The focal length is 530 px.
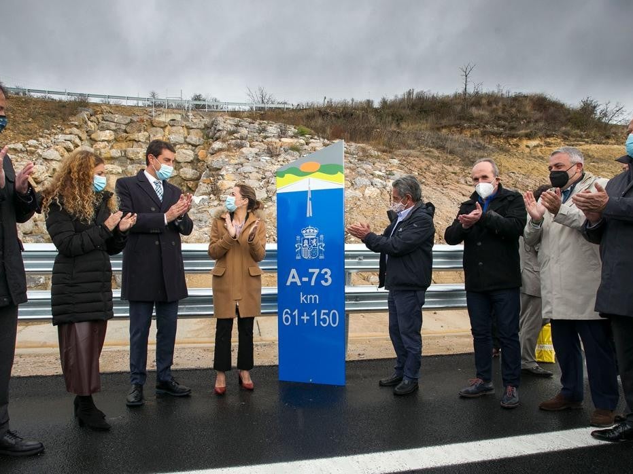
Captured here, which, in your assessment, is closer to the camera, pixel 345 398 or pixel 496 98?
pixel 345 398

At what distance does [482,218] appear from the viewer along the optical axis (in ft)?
15.1

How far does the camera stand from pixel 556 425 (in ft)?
13.0

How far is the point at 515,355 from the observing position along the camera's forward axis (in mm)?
4520

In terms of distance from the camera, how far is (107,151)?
731 inches

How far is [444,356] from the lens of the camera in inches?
233

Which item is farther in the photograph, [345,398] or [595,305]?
[345,398]

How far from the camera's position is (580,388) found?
428cm

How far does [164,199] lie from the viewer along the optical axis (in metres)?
4.77

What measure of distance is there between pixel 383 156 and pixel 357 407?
43.3 ft

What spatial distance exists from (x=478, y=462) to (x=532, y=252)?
8.72ft

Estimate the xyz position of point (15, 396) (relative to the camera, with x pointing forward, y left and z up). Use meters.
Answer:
(4.35, 2.49, -1.32)

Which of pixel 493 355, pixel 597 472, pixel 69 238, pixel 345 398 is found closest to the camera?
pixel 597 472

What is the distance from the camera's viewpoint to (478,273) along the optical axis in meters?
4.68

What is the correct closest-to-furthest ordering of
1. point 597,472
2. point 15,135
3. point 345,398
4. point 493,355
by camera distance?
point 597,472 → point 345,398 → point 493,355 → point 15,135

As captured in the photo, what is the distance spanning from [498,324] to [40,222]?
1286 centimetres

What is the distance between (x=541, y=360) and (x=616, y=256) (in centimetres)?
262

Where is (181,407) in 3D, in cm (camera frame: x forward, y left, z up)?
(424, 108, -136)

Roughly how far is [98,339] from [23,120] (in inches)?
709

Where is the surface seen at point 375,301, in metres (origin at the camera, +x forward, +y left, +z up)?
(6.01, -0.66, -0.73)

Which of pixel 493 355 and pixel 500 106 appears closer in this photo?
pixel 493 355

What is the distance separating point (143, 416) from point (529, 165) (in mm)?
18613

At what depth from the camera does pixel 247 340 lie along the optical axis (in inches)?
192
